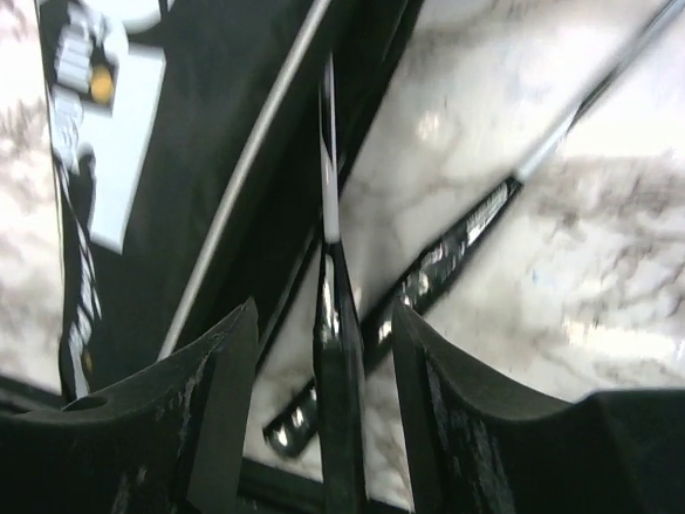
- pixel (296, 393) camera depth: 11.6 inches
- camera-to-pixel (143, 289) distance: 7.8 inches
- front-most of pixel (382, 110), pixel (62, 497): pixel (62, 497)
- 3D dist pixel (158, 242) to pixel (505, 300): 6.9 inches
